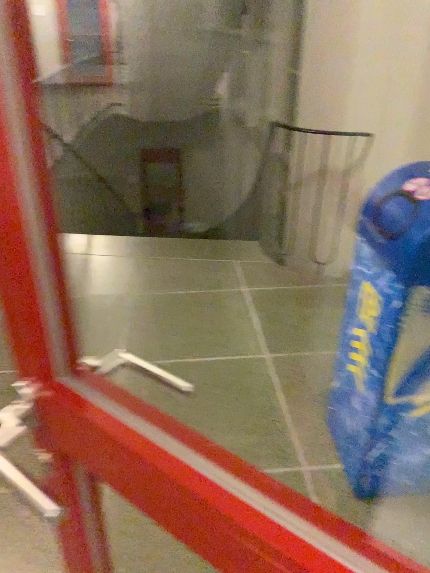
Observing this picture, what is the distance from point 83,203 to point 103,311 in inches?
77.2

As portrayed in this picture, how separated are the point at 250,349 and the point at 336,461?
736mm

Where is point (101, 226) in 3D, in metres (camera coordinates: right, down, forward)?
(-1.05, -0.50, 4.42)

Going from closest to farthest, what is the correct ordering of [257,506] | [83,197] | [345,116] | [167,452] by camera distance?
[257,506]
[167,452]
[345,116]
[83,197]

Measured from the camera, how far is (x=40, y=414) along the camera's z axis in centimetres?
56

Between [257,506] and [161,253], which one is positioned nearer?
[257,506]

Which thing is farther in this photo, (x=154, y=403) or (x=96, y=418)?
(x=154, y=403)

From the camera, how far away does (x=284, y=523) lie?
1.29 ft

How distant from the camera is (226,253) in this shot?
3467mm

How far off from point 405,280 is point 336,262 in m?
1.76

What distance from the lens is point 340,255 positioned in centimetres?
304

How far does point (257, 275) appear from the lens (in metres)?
3.14

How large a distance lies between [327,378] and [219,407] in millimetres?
536

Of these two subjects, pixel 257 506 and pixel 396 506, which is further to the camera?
pixel 396 506

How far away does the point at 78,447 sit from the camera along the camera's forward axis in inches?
18.8

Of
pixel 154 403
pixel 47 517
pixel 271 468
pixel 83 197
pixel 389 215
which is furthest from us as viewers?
pixel 83 197

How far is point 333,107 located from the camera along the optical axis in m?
3.49

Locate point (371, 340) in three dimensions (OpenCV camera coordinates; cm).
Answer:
(52, 20, 156)

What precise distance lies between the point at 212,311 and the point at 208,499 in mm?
2341

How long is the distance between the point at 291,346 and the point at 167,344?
2.09 ft

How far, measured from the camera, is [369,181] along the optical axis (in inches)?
115

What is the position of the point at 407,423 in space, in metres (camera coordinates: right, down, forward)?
(0.61, 0.45, 1.50)

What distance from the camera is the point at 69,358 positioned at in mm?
553
